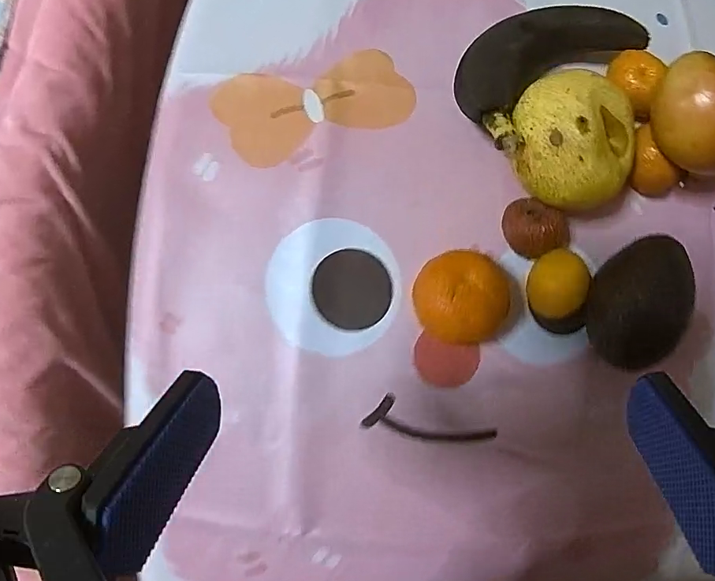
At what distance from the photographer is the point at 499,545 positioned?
0.24 m

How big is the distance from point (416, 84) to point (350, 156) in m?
0.06

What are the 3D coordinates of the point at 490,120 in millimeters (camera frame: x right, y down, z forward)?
(62, -80, 214)

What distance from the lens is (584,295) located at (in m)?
0.22

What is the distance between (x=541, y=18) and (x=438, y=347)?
19.1 centimetres

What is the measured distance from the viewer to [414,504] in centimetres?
23.8

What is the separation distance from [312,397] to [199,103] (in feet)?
0.56

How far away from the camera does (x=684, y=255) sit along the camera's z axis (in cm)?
21.1

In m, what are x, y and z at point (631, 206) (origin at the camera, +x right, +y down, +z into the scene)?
(0.159, -0.047, 0.247)

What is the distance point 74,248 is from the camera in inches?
16.92

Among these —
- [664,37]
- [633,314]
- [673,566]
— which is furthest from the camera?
[664,37]

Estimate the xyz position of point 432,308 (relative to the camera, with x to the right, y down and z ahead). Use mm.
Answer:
(33, 8, 215)

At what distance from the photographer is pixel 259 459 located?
23.9 centimetres

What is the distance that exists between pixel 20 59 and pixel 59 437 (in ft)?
1.28

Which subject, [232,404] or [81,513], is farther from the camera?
[232,404]

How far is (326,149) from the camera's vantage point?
0.25m

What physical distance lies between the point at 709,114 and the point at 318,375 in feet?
0.76

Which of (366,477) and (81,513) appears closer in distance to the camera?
(81,513)

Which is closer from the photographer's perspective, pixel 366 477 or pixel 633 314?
pixel 633 314

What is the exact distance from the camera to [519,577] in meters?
0.24

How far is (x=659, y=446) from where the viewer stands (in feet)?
0.29

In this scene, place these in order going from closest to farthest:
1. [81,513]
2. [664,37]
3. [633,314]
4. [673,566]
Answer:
[81,513]
[633,314]
[673,566]
[664,37]

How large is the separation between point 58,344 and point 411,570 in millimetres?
376
